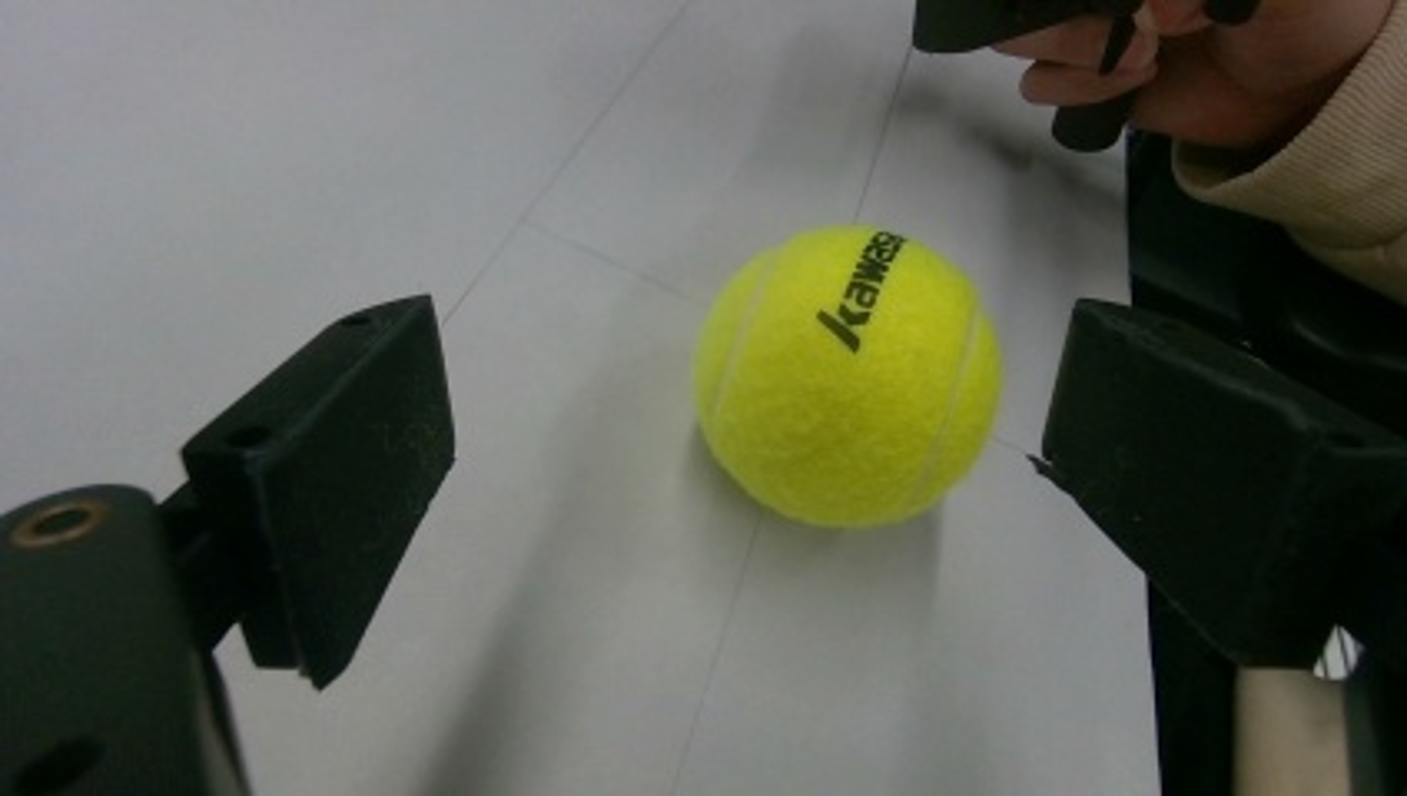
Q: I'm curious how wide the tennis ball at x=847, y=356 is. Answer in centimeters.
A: About 6.2 cm across.
